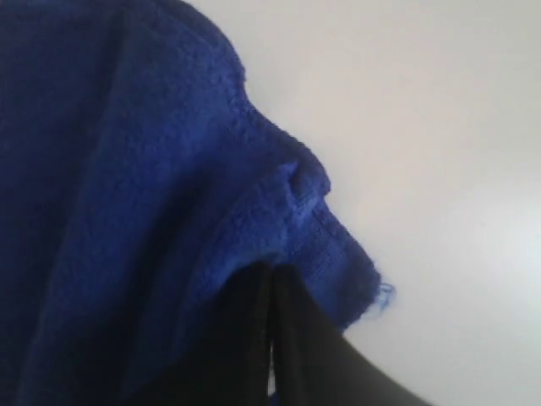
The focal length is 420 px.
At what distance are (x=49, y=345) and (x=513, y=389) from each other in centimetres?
13.8

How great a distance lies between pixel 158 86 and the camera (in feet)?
0.395

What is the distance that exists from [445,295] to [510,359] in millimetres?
29

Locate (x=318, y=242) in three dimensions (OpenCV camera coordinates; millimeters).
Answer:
(15, 17, 126)

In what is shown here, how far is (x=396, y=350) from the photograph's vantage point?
5.00 inches

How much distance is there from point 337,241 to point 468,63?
0.083 m

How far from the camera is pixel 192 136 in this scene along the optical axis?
0.121m

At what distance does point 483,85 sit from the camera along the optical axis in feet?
0.491

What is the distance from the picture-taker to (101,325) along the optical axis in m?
0.114

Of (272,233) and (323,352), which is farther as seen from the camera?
(272,233)

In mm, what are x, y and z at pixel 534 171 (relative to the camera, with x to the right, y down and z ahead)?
(92, -5, 146)

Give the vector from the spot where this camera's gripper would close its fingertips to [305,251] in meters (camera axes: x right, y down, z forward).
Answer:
(0.011, -0.012, 0.004)

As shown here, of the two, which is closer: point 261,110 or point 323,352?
point 323,352

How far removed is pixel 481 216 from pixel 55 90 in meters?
0.141

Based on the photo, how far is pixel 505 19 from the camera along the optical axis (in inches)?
6.15

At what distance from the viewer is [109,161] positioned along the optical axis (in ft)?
0.387

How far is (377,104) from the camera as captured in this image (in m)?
0.143

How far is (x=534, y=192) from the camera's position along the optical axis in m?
0.144

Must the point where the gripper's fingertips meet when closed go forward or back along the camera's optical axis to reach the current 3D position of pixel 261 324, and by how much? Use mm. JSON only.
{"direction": "back", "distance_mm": 36}

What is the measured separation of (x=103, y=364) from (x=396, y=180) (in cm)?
10.3

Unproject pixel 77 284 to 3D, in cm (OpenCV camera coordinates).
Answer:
(-5.2, 2.7, 11.3)

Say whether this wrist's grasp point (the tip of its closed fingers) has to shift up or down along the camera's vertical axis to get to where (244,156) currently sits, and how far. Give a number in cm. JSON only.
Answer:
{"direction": "up", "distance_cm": 4.1}

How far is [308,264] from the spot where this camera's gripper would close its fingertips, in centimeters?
1.6

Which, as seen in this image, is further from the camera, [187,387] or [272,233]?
[272,233]

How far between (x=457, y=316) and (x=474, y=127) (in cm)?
6.4
